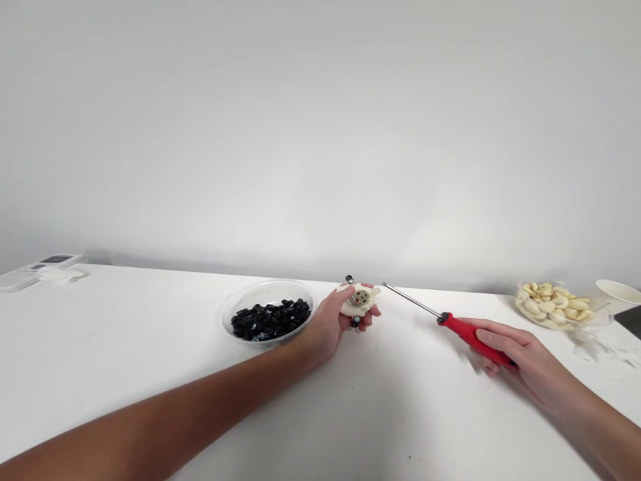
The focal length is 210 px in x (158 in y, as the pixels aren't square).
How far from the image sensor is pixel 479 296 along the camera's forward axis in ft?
1.299

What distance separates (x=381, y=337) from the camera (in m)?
0.332

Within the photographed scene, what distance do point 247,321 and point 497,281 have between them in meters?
0.568

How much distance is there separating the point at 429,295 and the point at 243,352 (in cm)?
34.9

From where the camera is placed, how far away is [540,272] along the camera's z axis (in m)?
0.444

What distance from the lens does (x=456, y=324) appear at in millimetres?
250

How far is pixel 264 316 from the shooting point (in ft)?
1.158

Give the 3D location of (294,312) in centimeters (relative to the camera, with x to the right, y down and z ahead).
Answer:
(-3.8, 15.4, 35.3)

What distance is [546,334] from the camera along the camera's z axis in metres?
0.306

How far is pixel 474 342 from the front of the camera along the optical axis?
0.779ft

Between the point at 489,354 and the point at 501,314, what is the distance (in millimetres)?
181

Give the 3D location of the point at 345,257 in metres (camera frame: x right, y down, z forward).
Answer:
(0.059, 0.052, 0.484)

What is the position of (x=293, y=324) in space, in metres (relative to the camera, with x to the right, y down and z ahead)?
(-0.040, 0.176, 0.348)

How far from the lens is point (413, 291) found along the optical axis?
1.392ft

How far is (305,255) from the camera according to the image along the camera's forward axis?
0.508 metres
